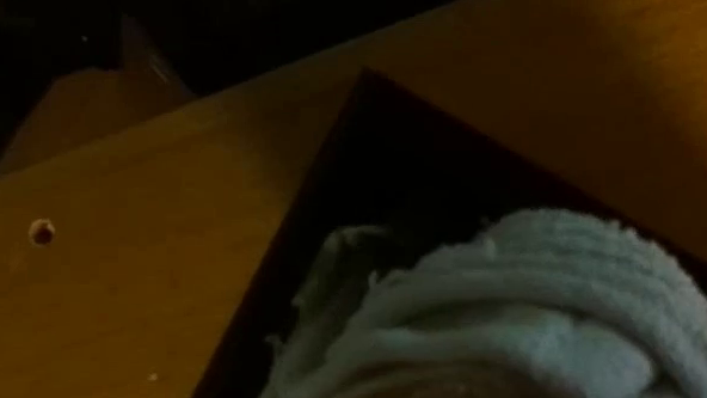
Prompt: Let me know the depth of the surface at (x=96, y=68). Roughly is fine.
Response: 44 inches

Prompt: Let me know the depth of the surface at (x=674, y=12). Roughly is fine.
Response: 11 inches

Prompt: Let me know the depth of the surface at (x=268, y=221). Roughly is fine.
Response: 12 inches

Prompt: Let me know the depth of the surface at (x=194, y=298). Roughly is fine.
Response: 13 inches

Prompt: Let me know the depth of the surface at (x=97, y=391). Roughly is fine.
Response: 13 inches

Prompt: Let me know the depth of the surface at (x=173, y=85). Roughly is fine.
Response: 42 inches

